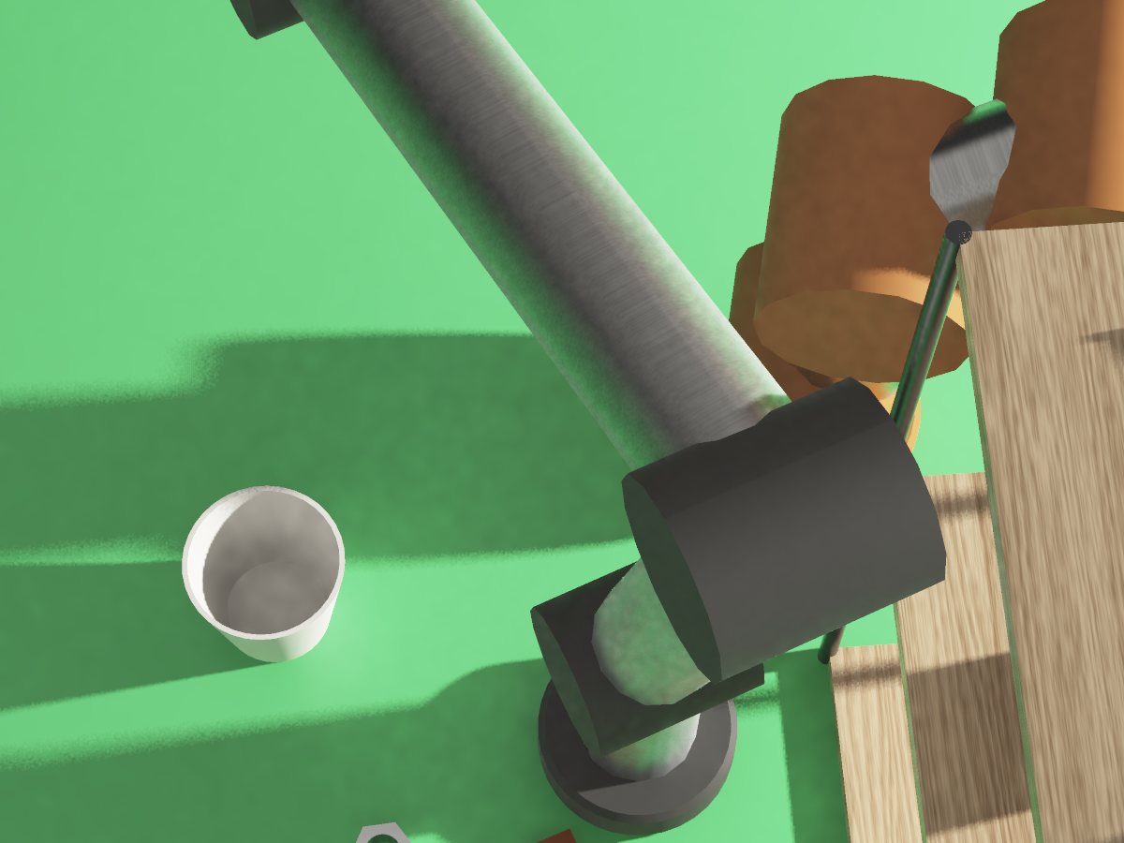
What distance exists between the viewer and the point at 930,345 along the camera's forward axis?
1226 millimetres

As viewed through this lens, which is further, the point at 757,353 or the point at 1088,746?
the point at 757,353

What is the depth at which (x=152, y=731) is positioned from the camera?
64.62 inches

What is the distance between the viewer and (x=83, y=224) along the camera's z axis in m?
1.763

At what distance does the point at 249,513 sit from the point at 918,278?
1.581ft

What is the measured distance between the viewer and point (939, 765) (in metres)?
1.337

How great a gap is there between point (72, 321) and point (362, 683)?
295mm

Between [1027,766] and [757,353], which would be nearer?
[1027,766]

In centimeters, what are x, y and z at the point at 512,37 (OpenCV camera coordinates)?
(-3.2, -24.6, 181.5)

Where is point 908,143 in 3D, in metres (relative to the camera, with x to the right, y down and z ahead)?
(0.163, -0.131, 1.330)

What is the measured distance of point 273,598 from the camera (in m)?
1.668

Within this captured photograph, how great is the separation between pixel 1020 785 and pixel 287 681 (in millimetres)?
494

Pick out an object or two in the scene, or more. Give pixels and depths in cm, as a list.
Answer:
- cup (265, 570): 167.4 cm

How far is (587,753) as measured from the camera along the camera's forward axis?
160.2 cm

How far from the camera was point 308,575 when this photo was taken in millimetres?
1673

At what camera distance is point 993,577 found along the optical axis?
1.372m

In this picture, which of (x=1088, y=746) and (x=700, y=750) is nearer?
(x=1088, y=746)

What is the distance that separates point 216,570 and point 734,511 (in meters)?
0.665
